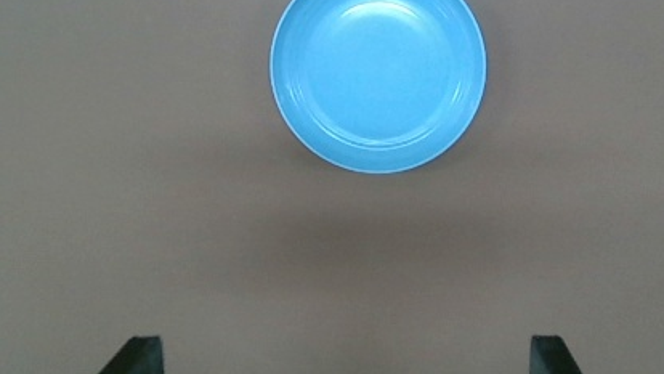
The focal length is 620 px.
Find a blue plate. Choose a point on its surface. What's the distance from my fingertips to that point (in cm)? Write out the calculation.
Where the fingertips would meet: at (349, 349), depth ≈ 16.4 cm
Blue plate: at (377, 58), depth ≈ 58.6 cm
Ahead = object depth - fingertip depth = 58.6 - 16.4 = 42.2 cm
Right of the fingertips ≈ 0.0 cm
Down from the fingertips ≈ -11.5 cm
Straight-line distance = √(ahead² + right² + down²) = √(42.2² + 0.0² + (-11.5)²) = 43.7 cm
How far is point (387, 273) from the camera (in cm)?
63.3
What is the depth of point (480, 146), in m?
0.61
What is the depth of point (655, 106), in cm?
59.9
